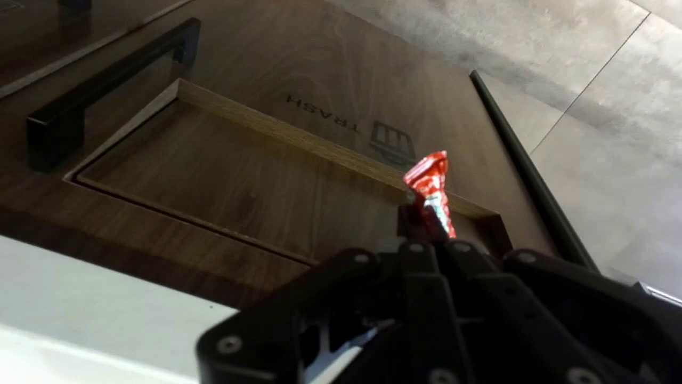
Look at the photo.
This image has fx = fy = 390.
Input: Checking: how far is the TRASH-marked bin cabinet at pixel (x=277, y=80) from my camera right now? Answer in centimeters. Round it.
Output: The depth is 42 centimeters.
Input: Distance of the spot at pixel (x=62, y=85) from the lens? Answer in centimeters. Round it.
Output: Somewhere near 27 centimeters.
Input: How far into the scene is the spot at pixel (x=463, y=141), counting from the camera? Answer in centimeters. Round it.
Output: About 52 centimeters from the camera.
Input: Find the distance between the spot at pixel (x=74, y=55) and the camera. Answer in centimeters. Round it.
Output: The spot at pixel (x=74, y=55) sits about 30 centimeters away.
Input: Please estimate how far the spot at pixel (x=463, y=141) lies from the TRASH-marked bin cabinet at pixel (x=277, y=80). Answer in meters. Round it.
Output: It's about 0.25 meters.
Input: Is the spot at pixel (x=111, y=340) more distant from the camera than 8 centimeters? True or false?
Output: true
